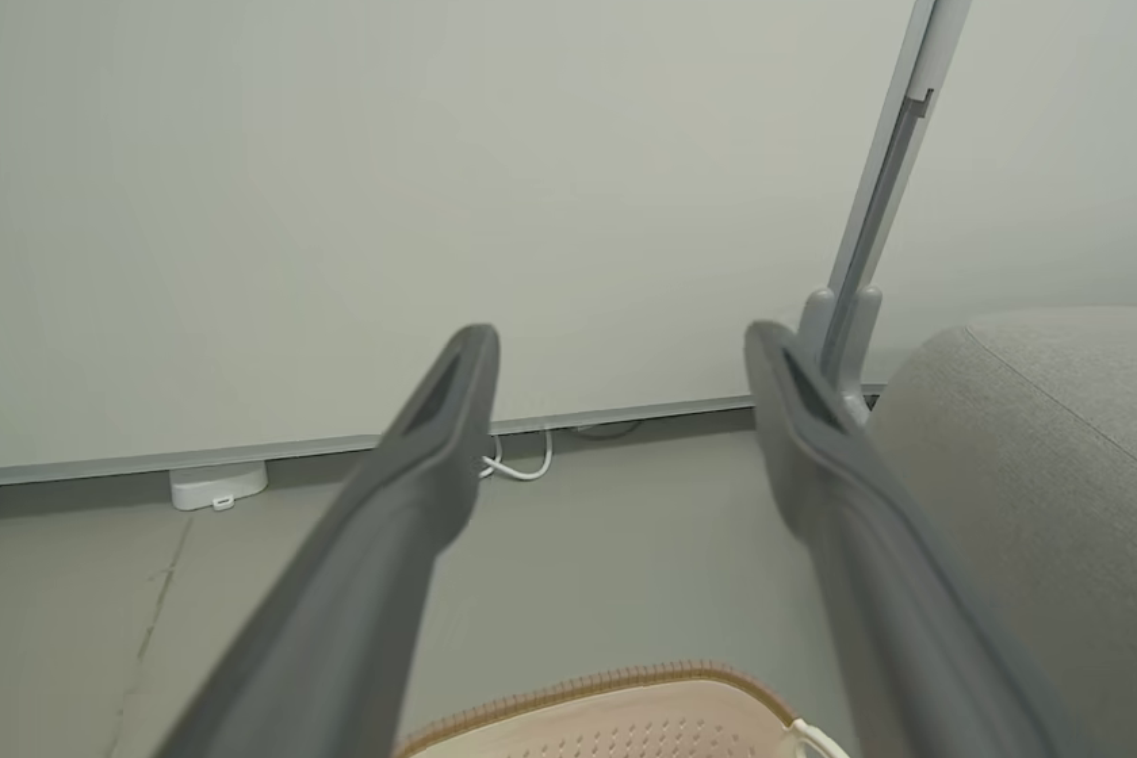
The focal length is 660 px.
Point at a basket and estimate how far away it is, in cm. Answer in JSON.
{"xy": [676, 730], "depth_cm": 46.1}
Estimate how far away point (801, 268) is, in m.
0.829
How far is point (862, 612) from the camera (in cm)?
6.2
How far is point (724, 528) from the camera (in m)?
0.785
